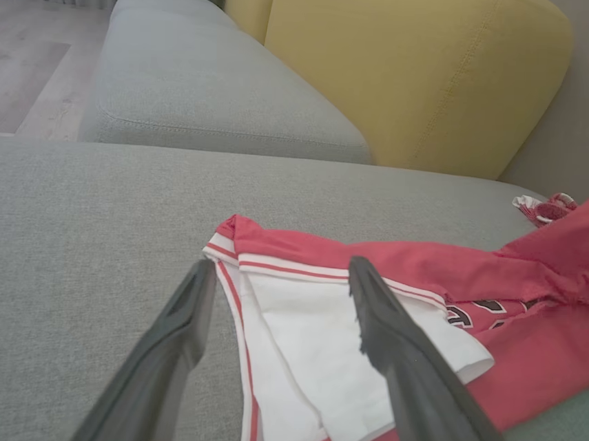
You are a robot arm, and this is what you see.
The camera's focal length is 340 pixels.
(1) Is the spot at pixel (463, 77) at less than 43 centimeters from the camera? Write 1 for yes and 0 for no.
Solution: 0
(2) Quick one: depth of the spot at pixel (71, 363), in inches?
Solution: About 6.6 inches.
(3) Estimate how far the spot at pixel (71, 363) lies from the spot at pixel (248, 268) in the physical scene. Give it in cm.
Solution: Just about 11.2 centimeters.
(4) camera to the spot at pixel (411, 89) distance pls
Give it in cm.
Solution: 70.3 centimeters from the camera.
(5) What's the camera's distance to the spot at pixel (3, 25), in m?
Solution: 1.880 meters from the camera.
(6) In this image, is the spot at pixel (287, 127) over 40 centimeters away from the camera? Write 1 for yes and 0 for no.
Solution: 1
